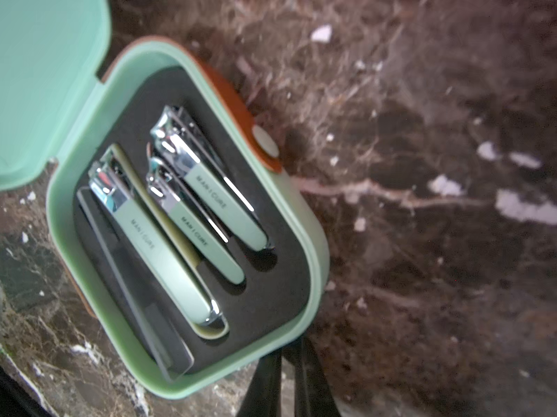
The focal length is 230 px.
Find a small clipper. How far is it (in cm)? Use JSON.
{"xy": [182, 145], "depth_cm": 8.2}
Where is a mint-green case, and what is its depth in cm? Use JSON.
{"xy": [38, 110], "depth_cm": 10.6}
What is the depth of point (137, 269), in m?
0.11
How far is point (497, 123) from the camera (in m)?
0.07
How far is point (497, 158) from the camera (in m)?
0.07
